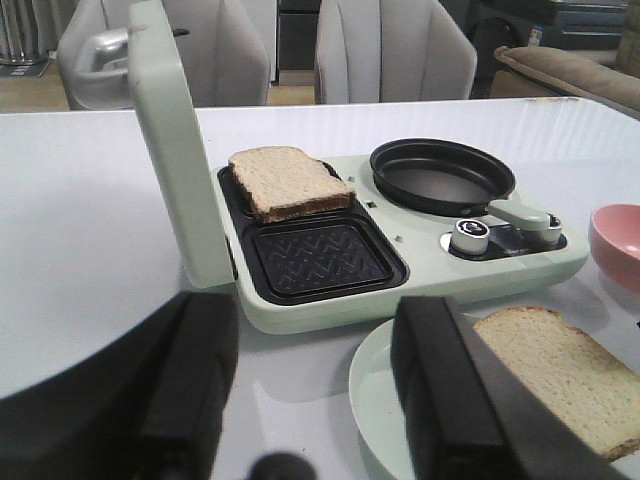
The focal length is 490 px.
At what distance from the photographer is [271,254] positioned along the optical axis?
1.429 ft

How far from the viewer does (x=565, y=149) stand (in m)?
0.85

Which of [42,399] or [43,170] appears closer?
[42,399]

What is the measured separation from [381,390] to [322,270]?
0.352 feet

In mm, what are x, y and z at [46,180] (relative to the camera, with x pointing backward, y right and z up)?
(-635, -352, 48)

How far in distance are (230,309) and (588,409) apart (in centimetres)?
34.7

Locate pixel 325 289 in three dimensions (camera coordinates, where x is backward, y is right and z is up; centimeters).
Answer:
(-39.8, 0.4, -5.8)

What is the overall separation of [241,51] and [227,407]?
3.383 feet

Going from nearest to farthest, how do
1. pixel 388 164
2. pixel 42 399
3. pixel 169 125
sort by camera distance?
pixel 42 399
pixel 169 125
pixel 388 164

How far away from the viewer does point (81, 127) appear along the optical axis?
2.546 feet

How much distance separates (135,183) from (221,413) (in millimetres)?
597

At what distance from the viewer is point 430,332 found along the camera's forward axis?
9.8cm

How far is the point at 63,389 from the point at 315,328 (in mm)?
333

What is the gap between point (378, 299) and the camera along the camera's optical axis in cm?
40.0

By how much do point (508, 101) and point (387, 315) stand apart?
800mm

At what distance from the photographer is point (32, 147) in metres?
0.71

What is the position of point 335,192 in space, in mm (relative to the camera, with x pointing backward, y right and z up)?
(-501, 15, 26)

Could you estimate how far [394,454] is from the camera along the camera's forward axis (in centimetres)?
34.1

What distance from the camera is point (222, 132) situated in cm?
80.7

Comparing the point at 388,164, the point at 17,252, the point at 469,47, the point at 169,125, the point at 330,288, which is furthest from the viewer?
the point at 469,47

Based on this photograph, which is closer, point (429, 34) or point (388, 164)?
point (388, 164)

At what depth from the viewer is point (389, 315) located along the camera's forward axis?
16.56 inches

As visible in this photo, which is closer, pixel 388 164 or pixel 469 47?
pixel 388 164
